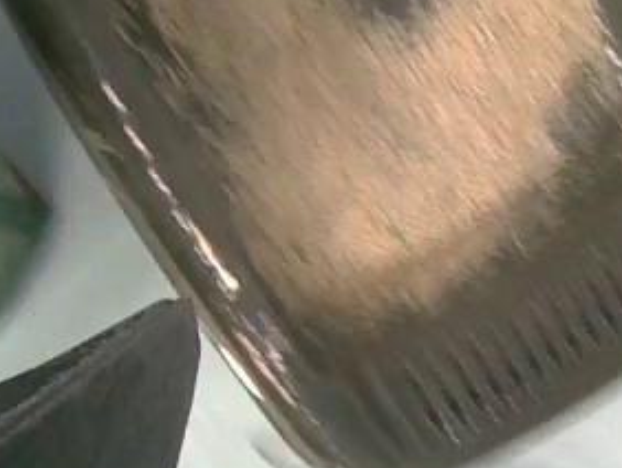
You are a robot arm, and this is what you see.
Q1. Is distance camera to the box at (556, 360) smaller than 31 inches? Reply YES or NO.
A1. YES

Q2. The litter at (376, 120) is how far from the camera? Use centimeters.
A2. 41.8 centimeters

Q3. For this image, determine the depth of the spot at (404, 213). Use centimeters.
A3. 42.4 centimeters

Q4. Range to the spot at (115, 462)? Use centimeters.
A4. 12.0 centimeters

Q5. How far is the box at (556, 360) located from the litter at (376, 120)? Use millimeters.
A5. 143 millimeters

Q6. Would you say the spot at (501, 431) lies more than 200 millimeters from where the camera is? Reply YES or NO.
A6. YES

